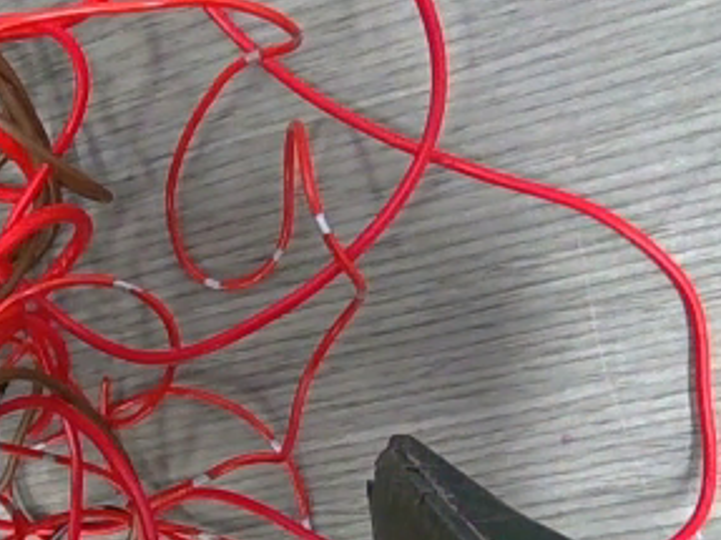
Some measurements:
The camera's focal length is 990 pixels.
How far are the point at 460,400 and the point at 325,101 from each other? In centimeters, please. 5.3
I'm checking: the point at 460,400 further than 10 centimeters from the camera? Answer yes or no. yes
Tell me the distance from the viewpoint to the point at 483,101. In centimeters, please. 15.8
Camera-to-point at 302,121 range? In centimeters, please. 16.1
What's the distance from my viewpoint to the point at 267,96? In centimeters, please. 16.1
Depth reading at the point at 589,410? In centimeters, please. 16.1
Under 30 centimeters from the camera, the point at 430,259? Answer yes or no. yes
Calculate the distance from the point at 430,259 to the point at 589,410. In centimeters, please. 3.4
